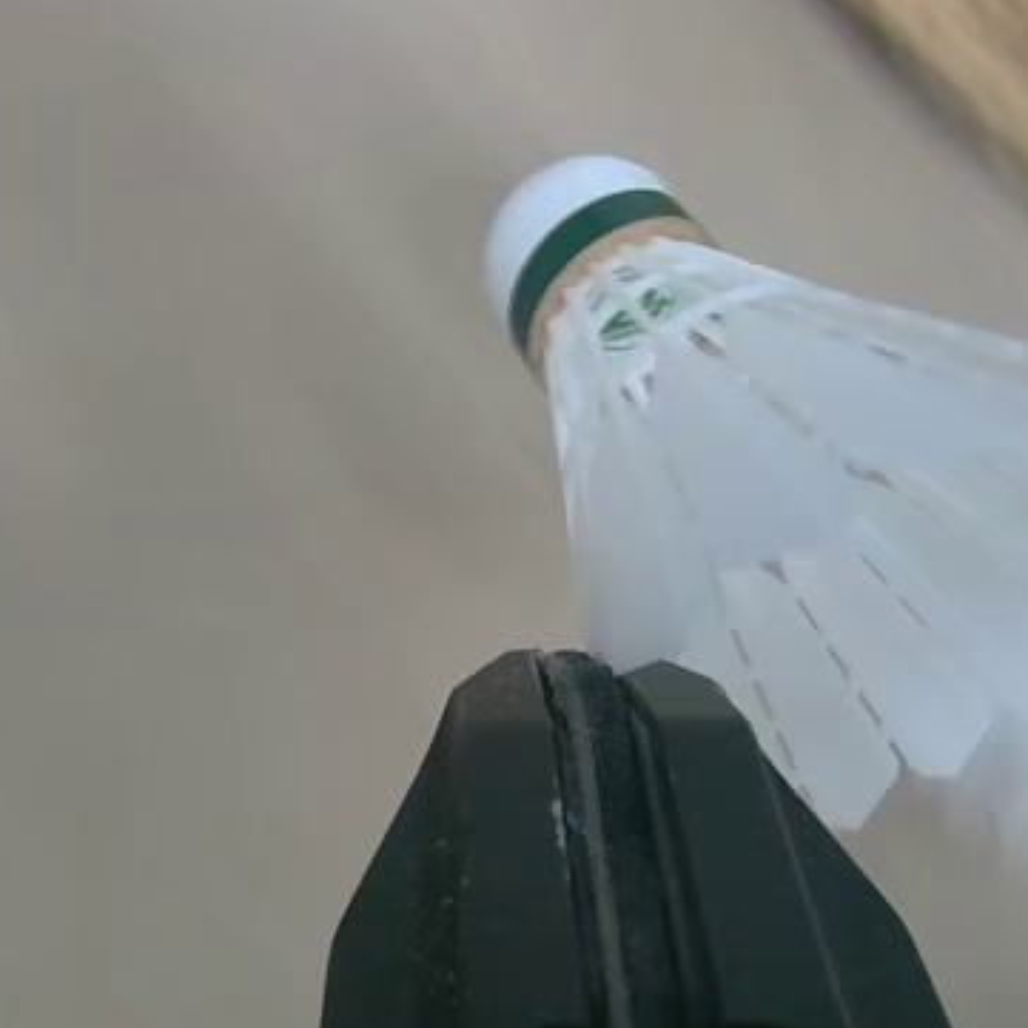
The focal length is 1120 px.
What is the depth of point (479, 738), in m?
0.07
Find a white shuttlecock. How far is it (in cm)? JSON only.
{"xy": [946, 519], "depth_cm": 12.5}
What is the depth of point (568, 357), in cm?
12.3
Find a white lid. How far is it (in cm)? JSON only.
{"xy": [573, 183], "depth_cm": 12.8}
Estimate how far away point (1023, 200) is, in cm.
24.3
